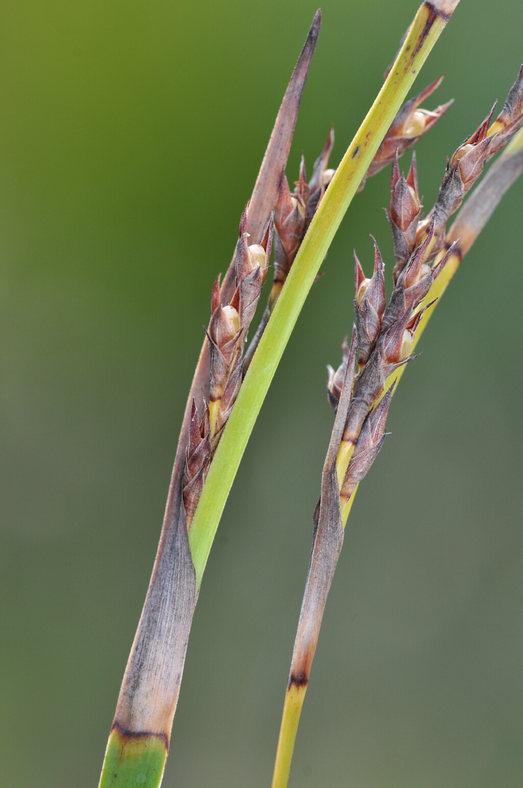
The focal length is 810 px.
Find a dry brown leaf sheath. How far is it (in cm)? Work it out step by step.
Position in the image: (190, 469)
Edge pixels: (123, 745), (316, 17)
Size in the image = √((316 - 123)² + (745 - 17)²) = 753 px
True size ≈ 5.2 cm
Depth = focal length × true size / size in the image = 810 × 5.2 / 753 = 5.6 cm
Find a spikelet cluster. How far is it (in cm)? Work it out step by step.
Position in the image: (225, 359)
Edge pixels: (187, 523), (270, 219)
Size in the image = √((270 - 187)² + (523 - 219)²) = 315 px
True size ≈ 2.1 cm
Depth = focal length × true size / size in the image = 810 × 2.1 / 315 = 5.4 cm
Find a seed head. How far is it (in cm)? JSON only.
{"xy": [404, 213], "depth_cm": 5.8}
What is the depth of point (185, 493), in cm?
5.6
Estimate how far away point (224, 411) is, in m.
0.057
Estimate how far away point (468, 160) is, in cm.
5.5
